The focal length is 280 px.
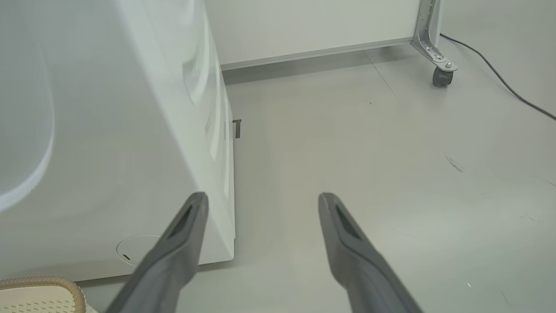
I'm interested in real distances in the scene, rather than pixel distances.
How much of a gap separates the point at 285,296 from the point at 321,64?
0.72m

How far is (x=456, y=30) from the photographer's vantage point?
3.279 ft

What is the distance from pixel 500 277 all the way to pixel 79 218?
56.6 cm

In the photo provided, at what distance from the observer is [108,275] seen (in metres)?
0.40

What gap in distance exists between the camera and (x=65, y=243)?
0.33 metres

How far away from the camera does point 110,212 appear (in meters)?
0.30

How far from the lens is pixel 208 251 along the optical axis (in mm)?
392

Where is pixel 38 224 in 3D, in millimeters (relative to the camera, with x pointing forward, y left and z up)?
(299, 281, -79)

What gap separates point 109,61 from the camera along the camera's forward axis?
0.20 metres

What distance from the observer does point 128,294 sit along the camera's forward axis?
0.201ft

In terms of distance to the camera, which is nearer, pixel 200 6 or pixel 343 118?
pixel 200 6

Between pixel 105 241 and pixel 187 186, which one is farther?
pixel 105 241

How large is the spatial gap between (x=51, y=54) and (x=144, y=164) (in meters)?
0.12

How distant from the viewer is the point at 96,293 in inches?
16.28

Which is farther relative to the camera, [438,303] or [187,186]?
[438,303]

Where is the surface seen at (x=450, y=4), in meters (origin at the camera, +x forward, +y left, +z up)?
(1.173, -0.667, 0.591)

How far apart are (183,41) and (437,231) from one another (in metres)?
0.47

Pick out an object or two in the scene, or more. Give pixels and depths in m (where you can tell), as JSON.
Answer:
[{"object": "caster", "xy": [442, 75], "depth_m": 0.755}, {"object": "white washing machine", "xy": [114, 111], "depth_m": 0.223}, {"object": "black cable", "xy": [534, 106]}]
